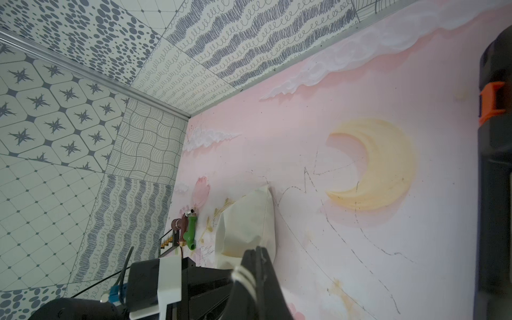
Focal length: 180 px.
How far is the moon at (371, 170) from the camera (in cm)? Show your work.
Physical span ≈ 14.3 cm
Endpoints: (368, 210), (376, 119)
Span in the image = √((376 - 368)² + (210 - 119)²) = 91 px
Distance = focal length × physical span / span in the image = 180 × 14.3 / 91 = 28.3 cm
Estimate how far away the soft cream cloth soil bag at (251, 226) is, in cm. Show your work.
Physical span ≈ 12.8 cm
Endpoints: (217, 228), (274, 225)
Span in the image = √((274 - 217)² + (228 - 225)²) = 57 px
Distance = focal length × physical span / span in the image = 180 × 12.8 / 57 = 40.4 cm
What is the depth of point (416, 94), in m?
0.276
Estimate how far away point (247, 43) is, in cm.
47.8
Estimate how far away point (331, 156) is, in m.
0.345
